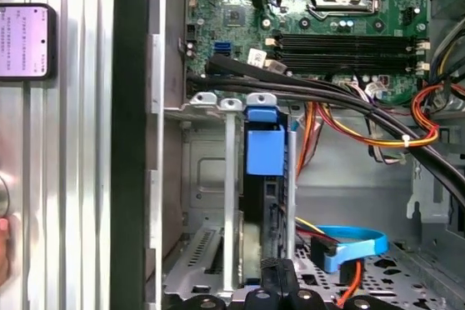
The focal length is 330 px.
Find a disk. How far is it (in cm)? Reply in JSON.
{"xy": [262, 217], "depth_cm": 19.8}
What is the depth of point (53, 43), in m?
0.346
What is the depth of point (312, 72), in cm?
32.9
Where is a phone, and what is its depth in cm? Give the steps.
Pixel: (20, 40)
Endpoints: (24, 2), (24, 79)
Span in the image = 79 - 2 = 77 px
Physical span: about 8.0 cm
Distance from the camera = focal length * physical span / span in the image = 330 * 8.0 / 77 = 34.3 cm
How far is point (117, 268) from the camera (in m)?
0.178
